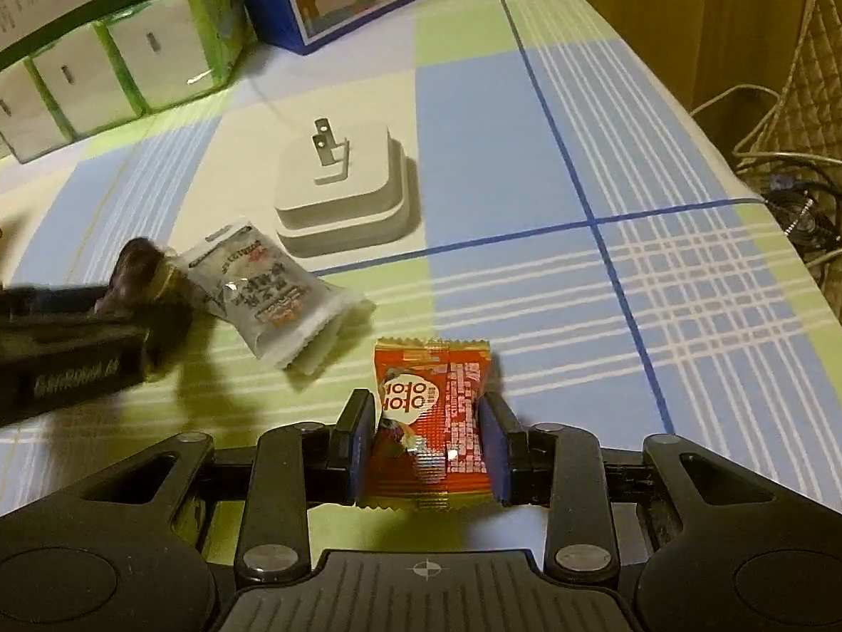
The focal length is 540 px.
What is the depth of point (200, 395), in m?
0.211
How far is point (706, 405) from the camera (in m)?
0.169
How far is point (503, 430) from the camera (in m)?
0.109
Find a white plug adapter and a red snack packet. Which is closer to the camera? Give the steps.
White plug adapter: pixel (342, 193), depth ≈ 23.4 cm
Red snack packet: pixel (425, 450), depth ≈ 13.3 cm
Depths: 13.3 < 23.4
Answer: red snack packet
